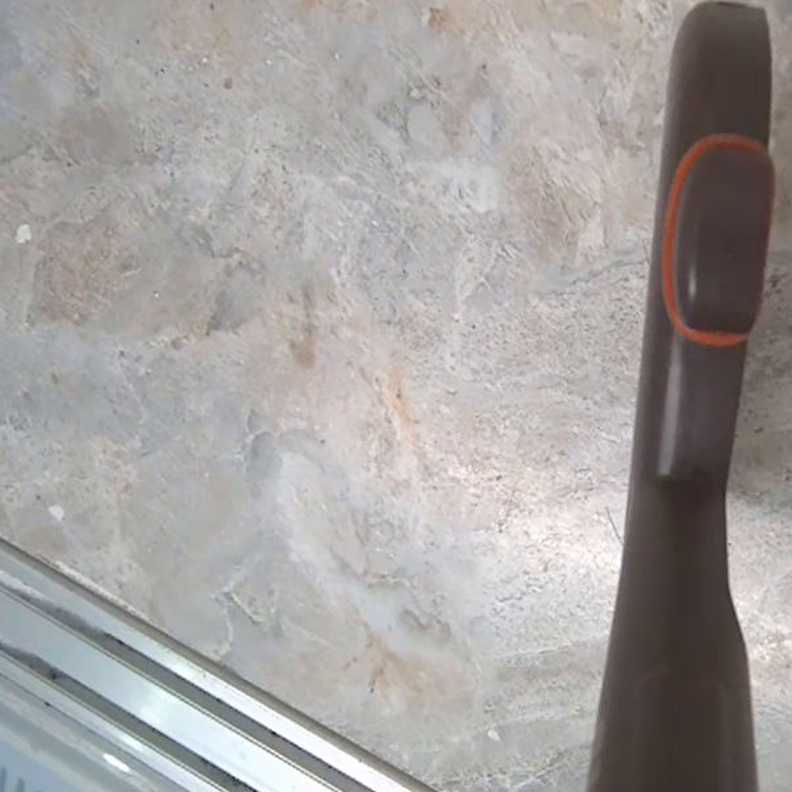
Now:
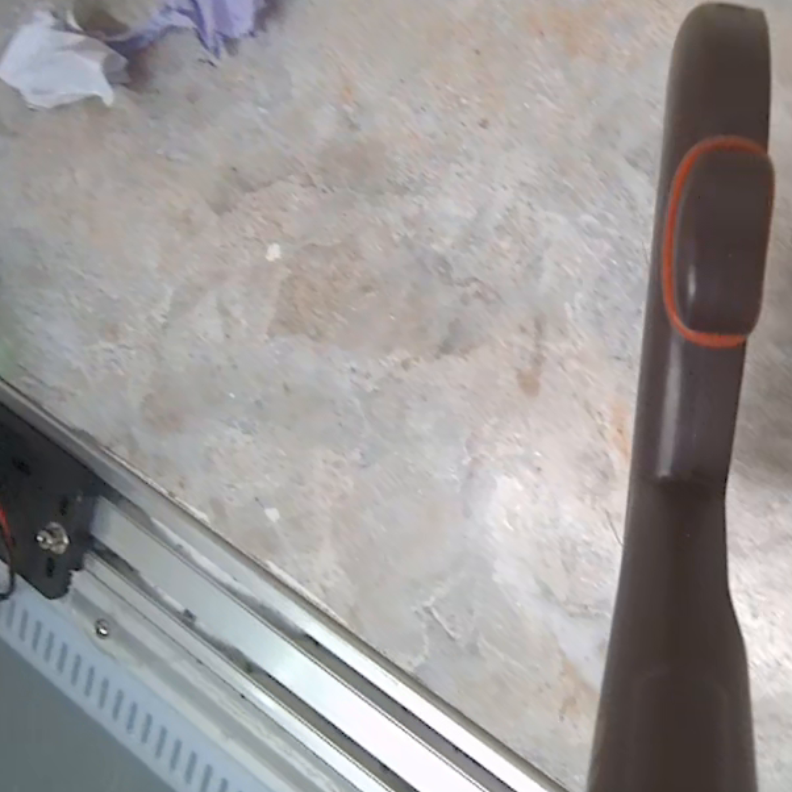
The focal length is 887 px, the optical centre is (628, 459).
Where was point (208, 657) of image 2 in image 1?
[7, 667]
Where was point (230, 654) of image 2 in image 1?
[30, 662]
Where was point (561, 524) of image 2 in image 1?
[350, 495]
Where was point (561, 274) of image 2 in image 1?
[323, 239]
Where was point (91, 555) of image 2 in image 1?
out of view
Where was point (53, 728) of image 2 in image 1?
out of view
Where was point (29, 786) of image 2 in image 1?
out of view
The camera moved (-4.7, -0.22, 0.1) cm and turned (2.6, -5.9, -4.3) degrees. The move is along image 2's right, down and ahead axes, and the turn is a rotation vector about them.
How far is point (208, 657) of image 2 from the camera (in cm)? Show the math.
Match in image 1: (7, 667)
Lens distortion: small, but non-square pixels can throw off triangulation
Depth by eye ≈ 43.5 cm
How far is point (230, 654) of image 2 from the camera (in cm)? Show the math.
Match in image 1: (30, 662)
Lens distortion: small, but non-square pixels can throw off triangulation
Depth by eye ≈ 43.2 cm
